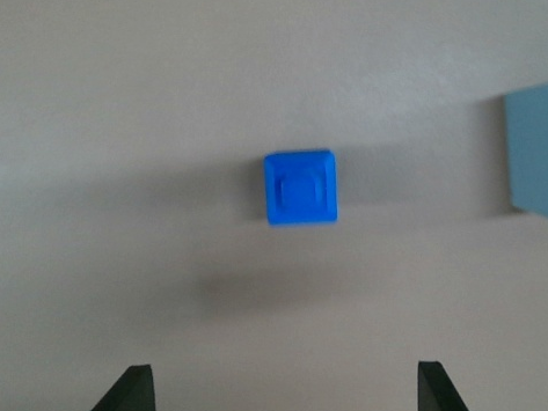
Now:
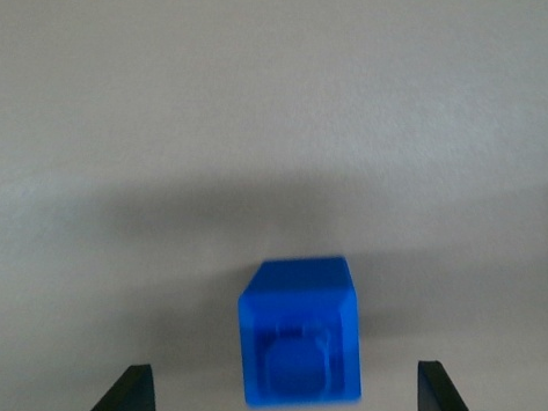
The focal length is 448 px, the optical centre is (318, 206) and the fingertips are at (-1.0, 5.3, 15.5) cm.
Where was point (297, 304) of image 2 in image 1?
[299, 160]
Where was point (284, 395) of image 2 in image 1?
[292, 213]
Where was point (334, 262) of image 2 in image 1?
[321, 151]
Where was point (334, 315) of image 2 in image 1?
[321, 167]
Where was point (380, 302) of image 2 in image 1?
[353, 181]
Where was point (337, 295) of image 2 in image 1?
[323, 155]
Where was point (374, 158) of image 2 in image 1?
[350, 81]
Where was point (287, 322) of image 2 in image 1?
[294, 170]
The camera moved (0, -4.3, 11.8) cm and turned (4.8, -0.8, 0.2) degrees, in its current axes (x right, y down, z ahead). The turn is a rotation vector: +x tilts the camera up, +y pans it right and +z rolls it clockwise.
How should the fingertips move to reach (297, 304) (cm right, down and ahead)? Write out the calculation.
In image 1: (299, 160)
Lens distortion: small
Corrected for the turn = (299, 160) rotated by (-4.8, 0.8, -0.2) degrees = (305, 198)
Disparity in y = 198 - 304 = -106 px
Pixels from centre = 198 - 206 = -8 px
Depth = (focal length * move down - pixels from centre * move ahead) / disparity = (448 * (-4.3) - (-8) * 11.8) / (-106) = (-1926.4 - (-94.4)) / (-106) = -1832 / (-106) = 17.3 cm
Right of the camera = (x - centre x) * depth / focal length = (297 - 318) * 17.3 / 448 = -0.8 cm
Down from the camera = (y - centre y) * depth / focal length = (304 - 206) * 17.3 / 448 = 3.8 cm
Offset = (right, down, depth) - fingertips = (-0.8, 3.8, 17.3) - (-1.0, 5.3, 15.5) = (0.2, -1.5, 1.8) cm
Would closing now pinch that exact spot? no
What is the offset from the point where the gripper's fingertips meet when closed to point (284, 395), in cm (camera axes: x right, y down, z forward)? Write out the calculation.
In image 1: (292, 213)
Lens distortion: small
Corrected for the turn = (292, 213) rotated by (-4.8, 0.8, -0.2) degrees = (298, 251)
Disparity in y = 251 - 395 = -144 px
Pixels from centre = 251 - 206 = 45 px
Depth = (focal length * move down - pixels from centre * move ahead) / disparity = (448 * (-4.3) - 45 * 11.8) / (-144) = (-1926.4 - 531) / (-144) = -2457.4 / (-144) = 17.1 cm
Right of the camera = (x - centre x) * depth / focal length = (284 - 318) * 17.1 / 448 = -1.3 cm
Down from the camera = (y - centre y) * depth / focal length = (395 - 206) * 17.1 / 448 = 7.2 cm
Offset = (right, down, depth) - fingertips = (-1.3, 7.2, 17.1) - (-1.0, 5.3, 15.5) = (-0.3, 1.9, 1.6) cm
Would closing now pinch that exact spot? no
